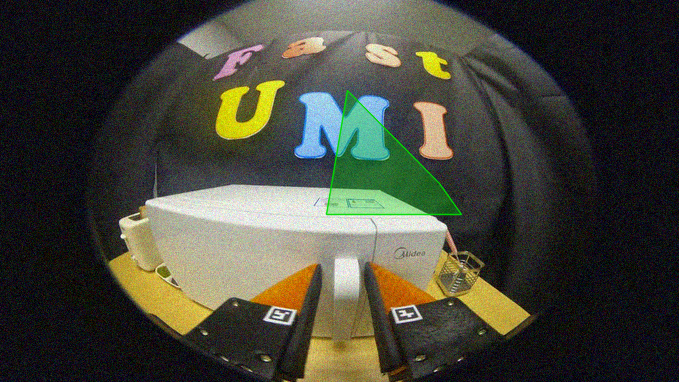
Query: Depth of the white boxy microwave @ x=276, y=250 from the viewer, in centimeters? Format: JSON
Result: {"answer_cm": 13.4}
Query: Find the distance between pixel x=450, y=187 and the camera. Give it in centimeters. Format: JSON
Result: {"answer_cm": 56.8}
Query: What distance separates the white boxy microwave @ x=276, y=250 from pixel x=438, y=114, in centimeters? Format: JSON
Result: {"answer_cm": 75.5}
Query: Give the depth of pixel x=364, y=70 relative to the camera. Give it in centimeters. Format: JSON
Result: {"answer_cm": 53.7}
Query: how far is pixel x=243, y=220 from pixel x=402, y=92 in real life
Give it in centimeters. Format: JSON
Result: {"answer_cm": 73.8}
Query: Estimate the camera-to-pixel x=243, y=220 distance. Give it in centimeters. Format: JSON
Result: {"answer_cm": 13.3}
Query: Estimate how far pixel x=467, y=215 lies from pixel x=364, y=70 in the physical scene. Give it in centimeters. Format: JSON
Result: {"answer_cm": 79.9}
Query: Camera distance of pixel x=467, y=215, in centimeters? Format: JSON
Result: {"answer_cm": 55.0}
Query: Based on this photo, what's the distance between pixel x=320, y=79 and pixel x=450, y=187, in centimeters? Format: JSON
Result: {"answer_cm": 70.8}
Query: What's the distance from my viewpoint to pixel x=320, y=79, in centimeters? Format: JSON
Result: {"answer_cm": 53.9}
